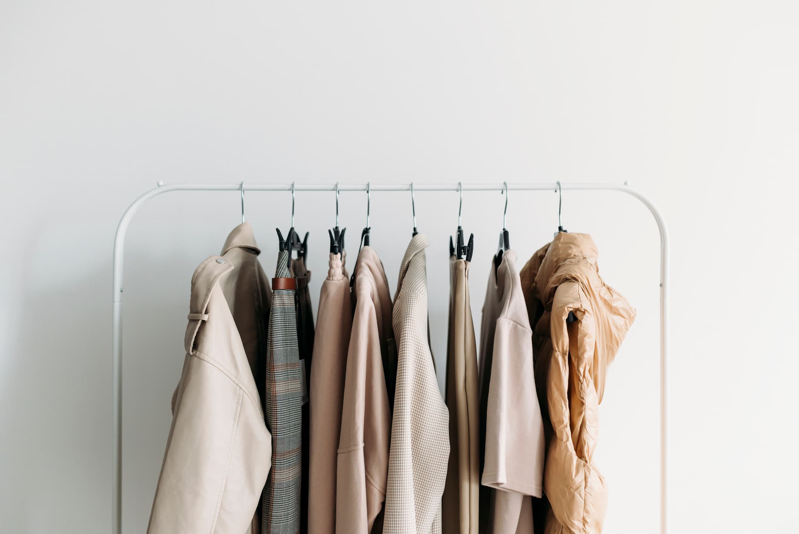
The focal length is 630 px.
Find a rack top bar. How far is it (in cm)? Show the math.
Location: (391, 185)
Opposite edges: (158, 185), (625, 188)
Span in pixels = sqrt((625 - 158)**2 + (188 - 185)**2) = 467 px
True span ~ 85.6 cm
Depth = focal length * true span / span in pixels = 630 * 85.6 / 467 = 115.5 cm
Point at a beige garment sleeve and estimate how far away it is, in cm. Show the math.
Location: (513, 415)
Opposite edges: (511, 320), (516, 491)
Span in pixels = sqrt((516 - 511)**2 + (491 - 320)**2) = 171 px
True span ~ 26.8 cm
Depth = focal length * true span / span in pixels = 630 * 26.8 / 171 = 98.7 cm
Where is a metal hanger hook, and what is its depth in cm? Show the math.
Location: (506, 205)
Opposite edges: (503, 230), (506, 181)
Span in pixels = sqrt((506 - 503)**2 + (230 - 181)**2) = 49 px
True span ~ 8.6 cm
Depth = focal length * true span / span in pixels = 630 * 8.6 / 49 = 110.6 cm
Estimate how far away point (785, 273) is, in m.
1.451
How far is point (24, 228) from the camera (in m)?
1.429
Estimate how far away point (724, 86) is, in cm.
145.0
